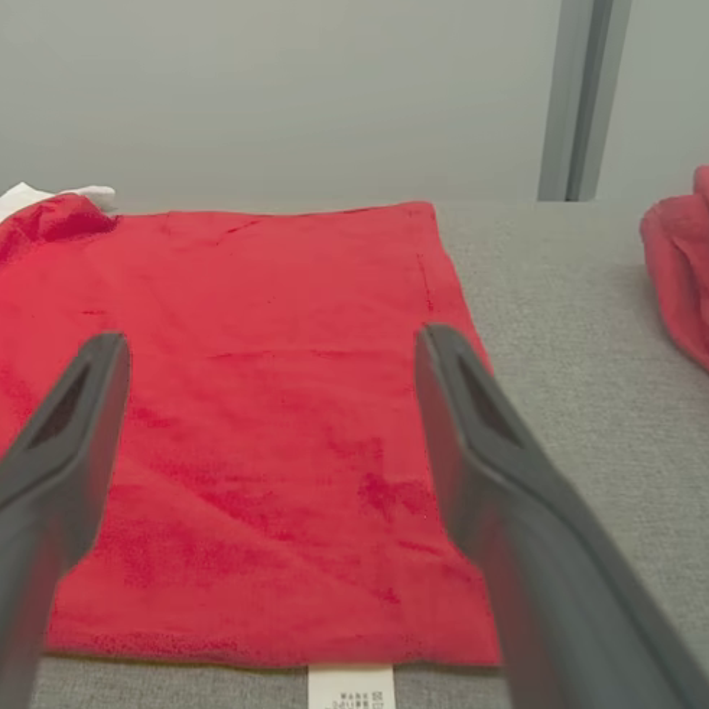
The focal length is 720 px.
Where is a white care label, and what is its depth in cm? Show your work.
Pixel: (350, 689)
Edges: (309, 707), (394, 707)
Size in the image = 394 - 309 = 85 px
Actual size: about 2.4 cm
Distance from the camera = focal length * actual size / size in the image = 720 * 2.4 / 85 = 20.3 cm
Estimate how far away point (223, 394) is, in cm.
30.7
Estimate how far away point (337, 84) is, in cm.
77.2
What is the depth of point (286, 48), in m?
0.761
